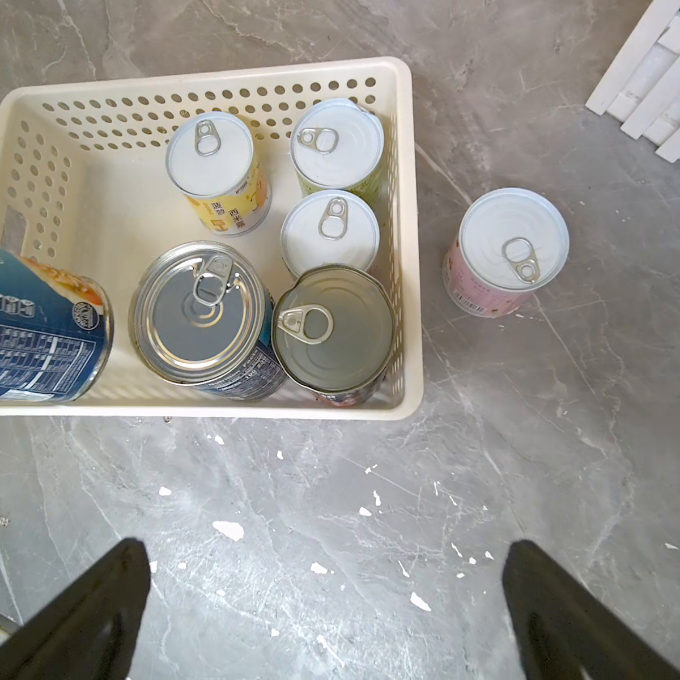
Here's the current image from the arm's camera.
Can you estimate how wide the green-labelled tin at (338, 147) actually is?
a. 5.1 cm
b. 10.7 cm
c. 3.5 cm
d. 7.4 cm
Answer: d
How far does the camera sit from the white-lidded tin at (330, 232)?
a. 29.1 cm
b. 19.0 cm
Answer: a
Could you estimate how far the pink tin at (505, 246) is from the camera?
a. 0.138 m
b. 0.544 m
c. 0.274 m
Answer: c
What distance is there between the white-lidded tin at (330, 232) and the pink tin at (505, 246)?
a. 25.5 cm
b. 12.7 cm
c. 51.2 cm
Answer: b
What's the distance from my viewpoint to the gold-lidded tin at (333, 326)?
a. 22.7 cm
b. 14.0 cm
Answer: a
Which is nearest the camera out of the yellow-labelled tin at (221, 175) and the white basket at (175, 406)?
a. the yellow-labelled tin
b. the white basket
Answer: b
